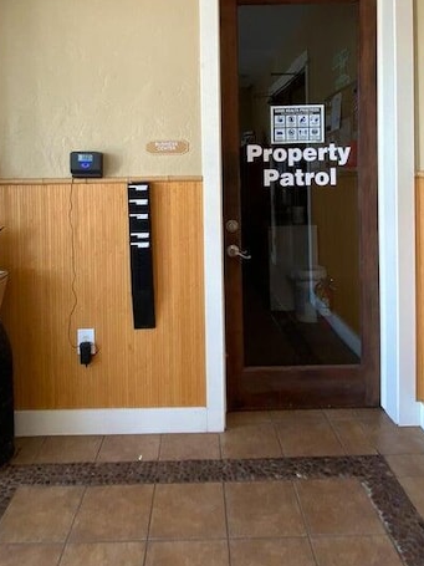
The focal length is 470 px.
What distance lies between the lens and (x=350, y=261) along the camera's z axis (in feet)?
8.45

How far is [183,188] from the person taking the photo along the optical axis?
7.48 ft

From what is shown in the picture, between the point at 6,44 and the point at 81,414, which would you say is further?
the point at 81,414

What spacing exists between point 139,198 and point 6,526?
1383mm

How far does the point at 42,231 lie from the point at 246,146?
44.2 inches

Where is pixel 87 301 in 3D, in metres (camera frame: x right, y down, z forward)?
(-0.62, 0.07, 2.39)

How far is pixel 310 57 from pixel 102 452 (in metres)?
2.20

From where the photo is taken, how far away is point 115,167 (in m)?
2.24

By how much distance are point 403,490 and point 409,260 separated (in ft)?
3.24

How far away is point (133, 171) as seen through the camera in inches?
88.6

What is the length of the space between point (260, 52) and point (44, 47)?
109cm

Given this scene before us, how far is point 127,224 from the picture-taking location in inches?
90.5

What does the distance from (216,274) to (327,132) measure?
37.1 inches

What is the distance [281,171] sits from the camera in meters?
2.42

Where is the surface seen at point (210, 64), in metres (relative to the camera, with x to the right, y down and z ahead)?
(-0.01, -1.07, 2.12)

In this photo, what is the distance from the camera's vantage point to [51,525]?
1.94m

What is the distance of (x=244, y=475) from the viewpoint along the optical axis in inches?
86.6

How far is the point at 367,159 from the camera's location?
241cm

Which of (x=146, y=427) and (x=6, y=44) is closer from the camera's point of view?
(x=6, y=44)

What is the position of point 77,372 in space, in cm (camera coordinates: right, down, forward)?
(-67, 42, 247)
